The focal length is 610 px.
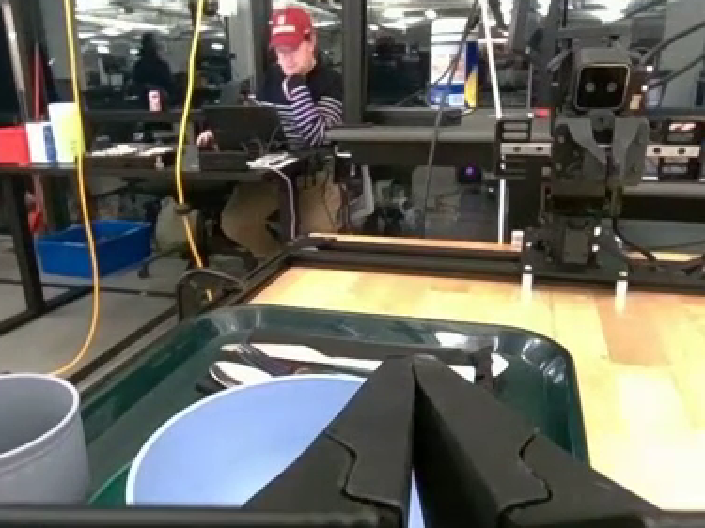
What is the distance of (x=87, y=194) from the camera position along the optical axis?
217.7cm

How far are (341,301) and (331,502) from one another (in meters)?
0.634

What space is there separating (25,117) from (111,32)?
736 mm

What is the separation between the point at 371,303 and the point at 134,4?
3599 mm

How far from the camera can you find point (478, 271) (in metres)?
0.758

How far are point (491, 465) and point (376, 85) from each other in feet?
4.144

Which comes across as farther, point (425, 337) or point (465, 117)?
point (465, 117)

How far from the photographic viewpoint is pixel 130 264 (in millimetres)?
3424

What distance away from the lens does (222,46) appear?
3.597 metres

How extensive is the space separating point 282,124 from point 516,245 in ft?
5.216

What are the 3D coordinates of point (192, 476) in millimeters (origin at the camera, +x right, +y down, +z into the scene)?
(-80, 107, 301)

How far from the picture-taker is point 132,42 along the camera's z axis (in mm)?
3678

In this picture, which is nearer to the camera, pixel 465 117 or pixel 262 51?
pixel 465 117

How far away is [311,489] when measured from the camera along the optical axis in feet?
0.199

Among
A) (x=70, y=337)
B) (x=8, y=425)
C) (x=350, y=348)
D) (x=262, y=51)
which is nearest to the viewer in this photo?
(x=8, y=425)

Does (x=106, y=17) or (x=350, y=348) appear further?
(x=106, y=17)

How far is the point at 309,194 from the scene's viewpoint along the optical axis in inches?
90.01

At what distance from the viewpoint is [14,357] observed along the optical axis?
8.052ft

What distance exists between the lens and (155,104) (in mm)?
3684

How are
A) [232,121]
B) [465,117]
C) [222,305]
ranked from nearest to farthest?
1. [222,305]
2. [465,117]
3. [232,121]

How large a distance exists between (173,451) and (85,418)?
17.4 cm

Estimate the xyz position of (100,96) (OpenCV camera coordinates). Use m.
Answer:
(-1.557, -1.031, 3.766)

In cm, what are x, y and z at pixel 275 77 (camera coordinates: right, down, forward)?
(-32.0, -76.8, 253.8)
